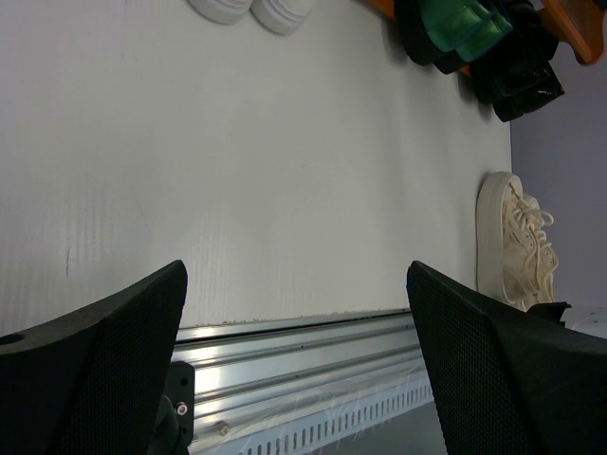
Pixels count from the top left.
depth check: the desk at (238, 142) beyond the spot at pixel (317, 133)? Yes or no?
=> No.
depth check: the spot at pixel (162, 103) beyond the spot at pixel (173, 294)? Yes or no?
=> Yes.
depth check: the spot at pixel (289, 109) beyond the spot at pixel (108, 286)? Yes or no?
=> Yes.
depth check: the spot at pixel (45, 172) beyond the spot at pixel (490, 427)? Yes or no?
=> Yes.
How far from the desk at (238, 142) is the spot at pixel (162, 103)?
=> 3.1 inches.
